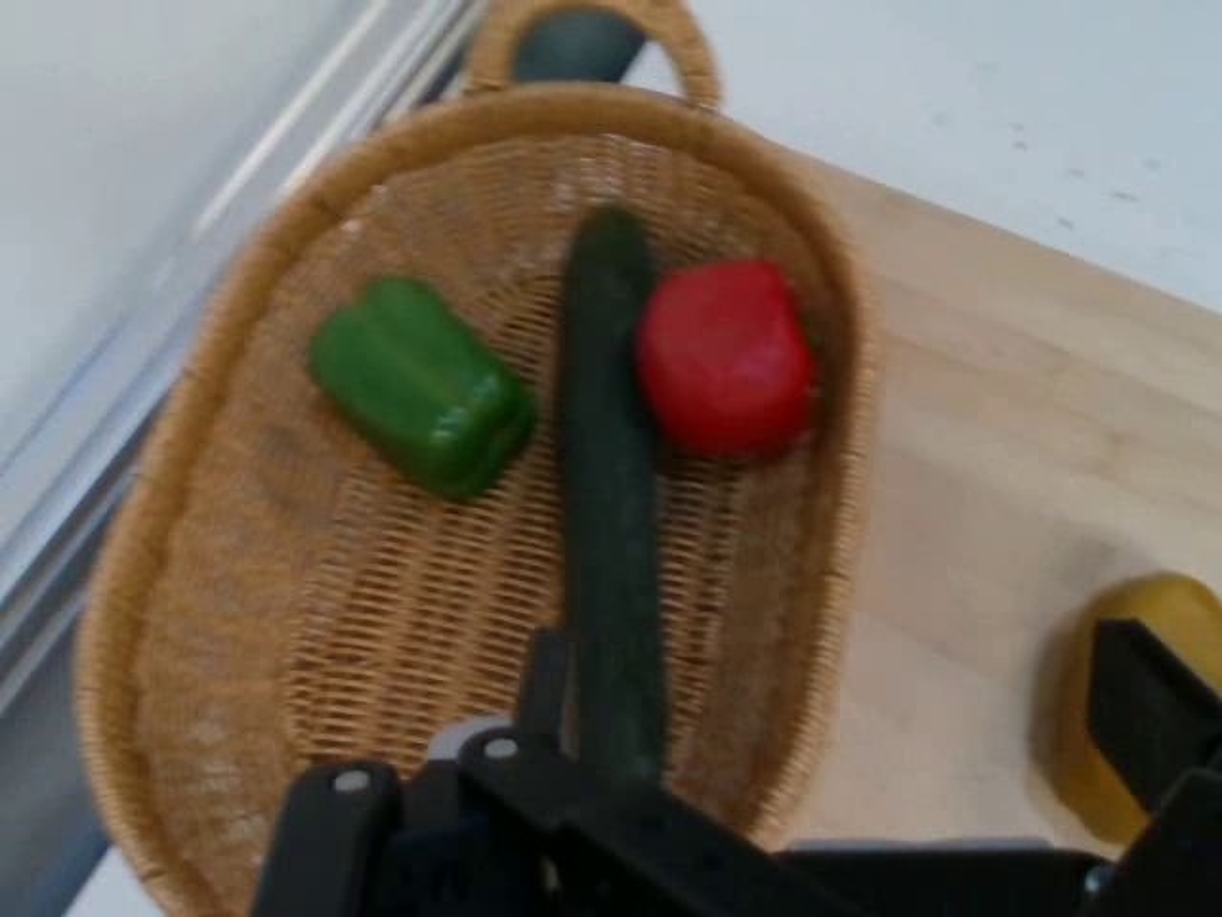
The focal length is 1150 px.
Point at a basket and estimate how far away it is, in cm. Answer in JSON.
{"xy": [294, 612], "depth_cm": 46.8}
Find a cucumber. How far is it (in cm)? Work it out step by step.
Pixel: (604, 421)
Edges: (562, 495), (653, 493)
Apparent size = √((653 − 562)² + (495 − 493)²) = 91 px
Real size ≈ 3.4 cm
Distance = focal length × real size / apparent size = 1150 × 3.4 / 91 = 43.0 cm
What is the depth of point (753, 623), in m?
0.433
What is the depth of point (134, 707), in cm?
41.0
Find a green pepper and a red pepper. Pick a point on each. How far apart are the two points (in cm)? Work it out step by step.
Green pepper: pixel (405, 371), depth ≈ 44.2 cm
Red pepper: pixel (722, 354), depth ≈ 42.0 cm
Difference across the image ≈ 11.9 cm
Depth difference = 44.2 − 42.0 = 2.2 cm
Straight-line distance = √(difference across the image² + depth difference²) = √(11.9² + 2.2²) = 12.1 cm
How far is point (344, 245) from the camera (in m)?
0.499
